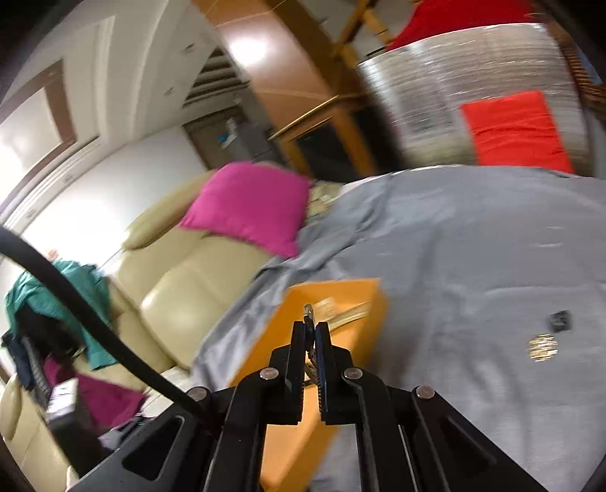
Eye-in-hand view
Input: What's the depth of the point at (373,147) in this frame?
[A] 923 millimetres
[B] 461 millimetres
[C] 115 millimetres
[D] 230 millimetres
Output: [A]
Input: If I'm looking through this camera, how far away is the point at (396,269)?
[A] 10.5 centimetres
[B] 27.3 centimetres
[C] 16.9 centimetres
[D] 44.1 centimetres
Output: [D]
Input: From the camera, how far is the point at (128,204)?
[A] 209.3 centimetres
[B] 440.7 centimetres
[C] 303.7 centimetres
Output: [C]
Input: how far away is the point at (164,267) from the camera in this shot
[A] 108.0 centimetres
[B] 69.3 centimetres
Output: [B]
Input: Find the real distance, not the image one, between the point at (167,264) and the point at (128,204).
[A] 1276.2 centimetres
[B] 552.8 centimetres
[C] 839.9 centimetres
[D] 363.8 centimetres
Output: [D]
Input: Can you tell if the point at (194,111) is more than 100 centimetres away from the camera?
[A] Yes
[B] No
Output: [A]
